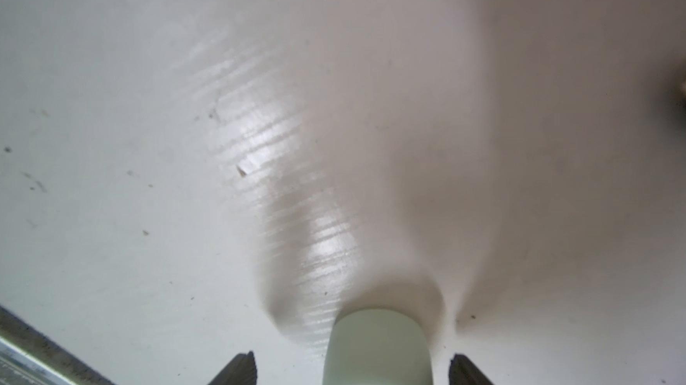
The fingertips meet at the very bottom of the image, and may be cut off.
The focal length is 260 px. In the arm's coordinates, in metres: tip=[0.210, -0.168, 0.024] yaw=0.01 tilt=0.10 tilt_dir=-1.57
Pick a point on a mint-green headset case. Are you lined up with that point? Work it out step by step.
Mint-green headset case: at (376, 375)
Spot straight below the gripper: (351, 367)
Gap right in the image ≈ 0.008 m
Gap up in the image ≈ 0.008 m (as if seen from straight overhead; perspective puts the point's pixel below the landing spot)
Image right, in the arm's axes = (cos(yaw), sin(yaw)) = (cos(0.01), sin(0.01)) = (1.000, 0.010)
Image up, in the arm's axes = (-sin(yaw), cos(yaw)) = (-0.010, 1.000)
Move = gap right * image right + gap up * image up = 0.008 * (1.000, 0.010) + 0.008 * (-0.010, 1.000) = (0.008, 0.008) m
Goal = tip + move = (0.210, -0.168) + (0.008, 0.008) = (0.218, -0.160) m
Length of the move = sqrt(0.008^2 + 0.008^2) = 0.011 m
Lined up (within 0.02 m)? 0.011 < 0.02, so yes
